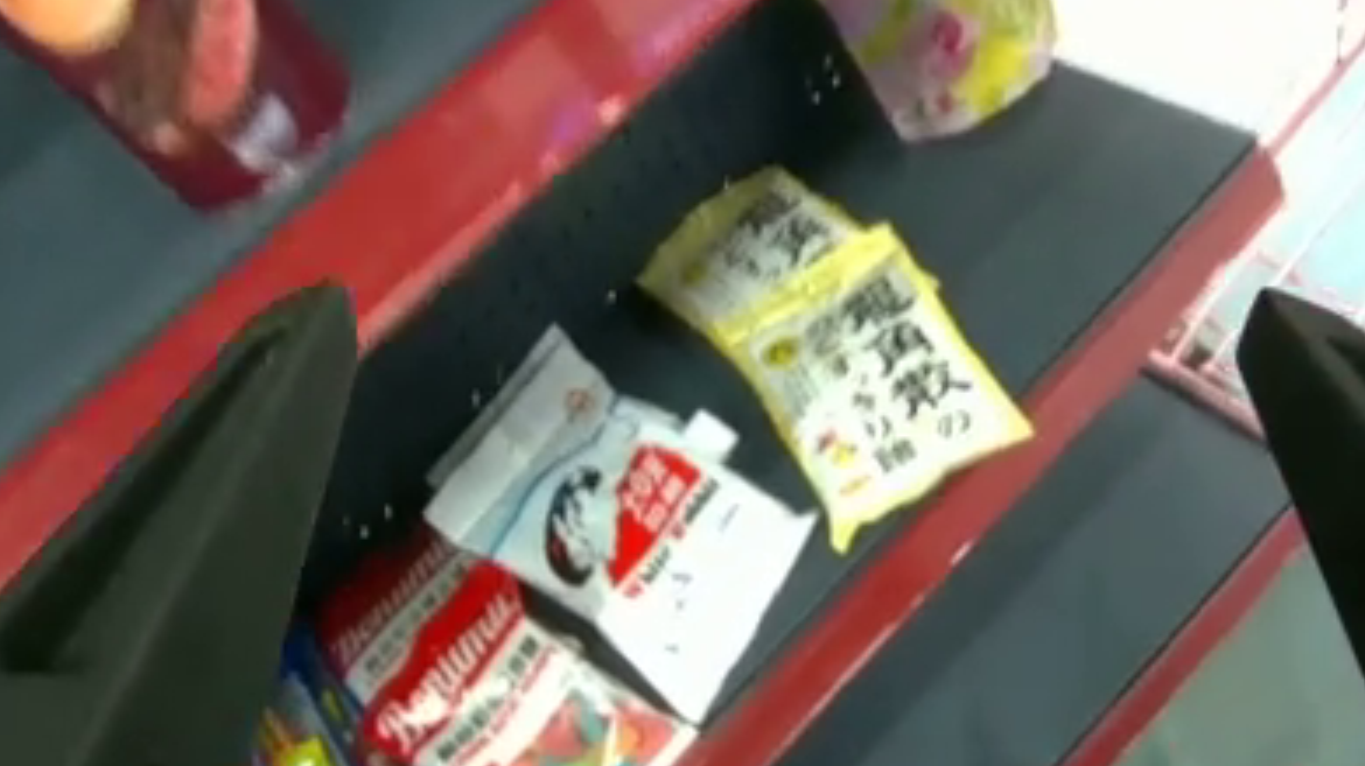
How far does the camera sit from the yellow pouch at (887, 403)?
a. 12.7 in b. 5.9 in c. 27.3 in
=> c
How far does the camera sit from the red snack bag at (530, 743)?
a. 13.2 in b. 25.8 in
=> b
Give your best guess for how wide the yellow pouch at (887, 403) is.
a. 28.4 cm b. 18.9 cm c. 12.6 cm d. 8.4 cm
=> c
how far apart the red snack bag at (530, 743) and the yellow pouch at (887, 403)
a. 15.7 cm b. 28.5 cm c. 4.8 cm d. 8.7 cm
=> b
